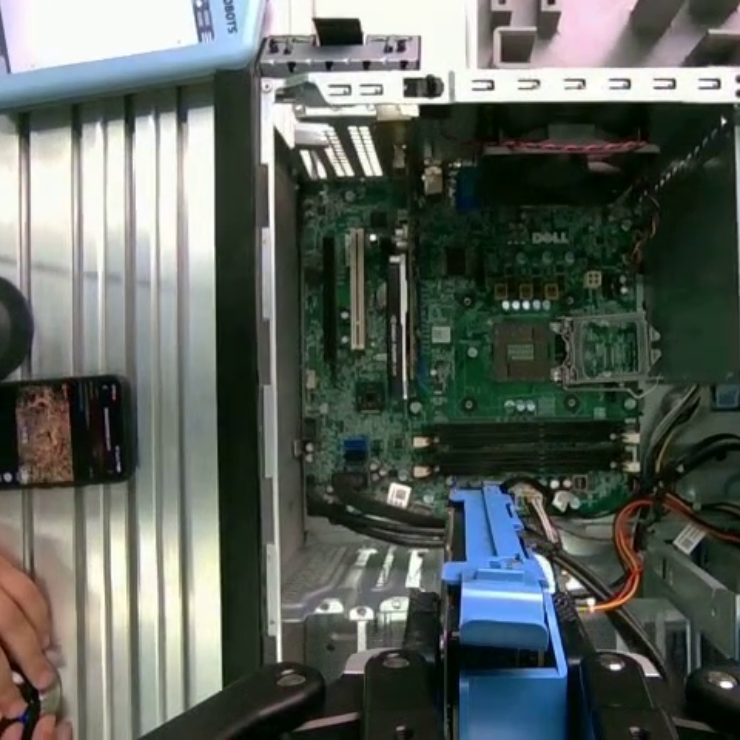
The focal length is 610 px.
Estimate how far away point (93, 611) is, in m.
0.454
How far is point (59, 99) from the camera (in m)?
0.438
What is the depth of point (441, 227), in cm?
44.7
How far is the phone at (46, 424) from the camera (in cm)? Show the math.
Actual span ≈ 7.8 cm
Endpoints: (44, 379), (50, 485)
Span in the image = √((50 - 44)² + (485 - 379)²) = 106 px
Distance = focal length · actual span / span in the image = 610 · 7.8 / 106 = 44.9 cm
